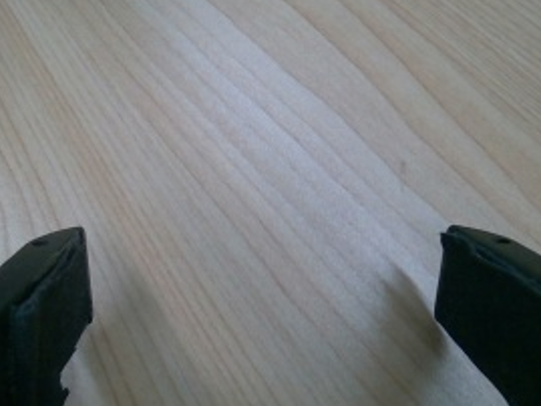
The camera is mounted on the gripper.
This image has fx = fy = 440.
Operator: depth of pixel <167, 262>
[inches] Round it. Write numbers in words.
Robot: Four inches
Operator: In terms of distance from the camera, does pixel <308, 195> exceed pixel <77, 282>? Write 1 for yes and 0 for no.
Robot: 1
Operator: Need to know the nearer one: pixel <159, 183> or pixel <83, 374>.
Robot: Pixel <83, 374>
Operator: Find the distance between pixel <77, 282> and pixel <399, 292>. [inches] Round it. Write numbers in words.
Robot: Three inches
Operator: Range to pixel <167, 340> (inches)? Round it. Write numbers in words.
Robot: Four inches
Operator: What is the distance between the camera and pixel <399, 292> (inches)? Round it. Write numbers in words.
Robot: Four inches
